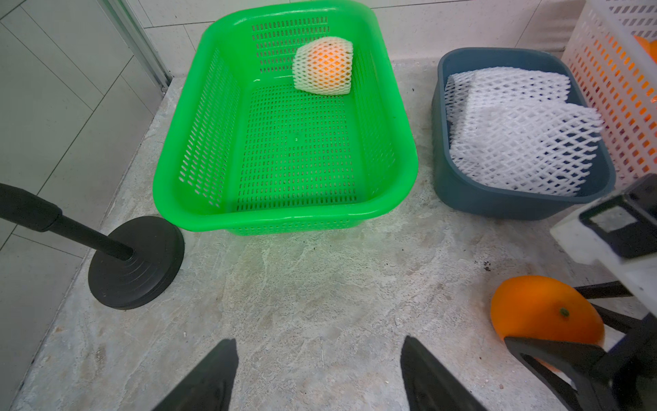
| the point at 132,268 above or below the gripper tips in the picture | Above. |
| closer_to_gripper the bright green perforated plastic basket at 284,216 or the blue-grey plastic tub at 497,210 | The bright green perforated plastic basket. |
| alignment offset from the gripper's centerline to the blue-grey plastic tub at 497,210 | Right: 20.6 cm, down: 2.9 cm. |
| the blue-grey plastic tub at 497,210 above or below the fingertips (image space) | Above. |
